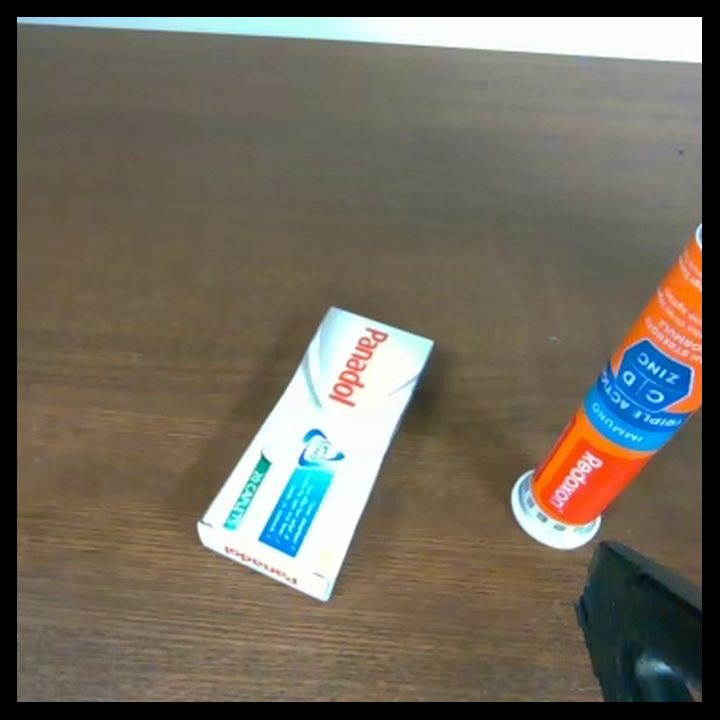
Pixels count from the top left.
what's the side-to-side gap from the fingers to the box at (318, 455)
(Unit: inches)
right: 0.4
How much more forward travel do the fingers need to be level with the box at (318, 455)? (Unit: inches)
4.8
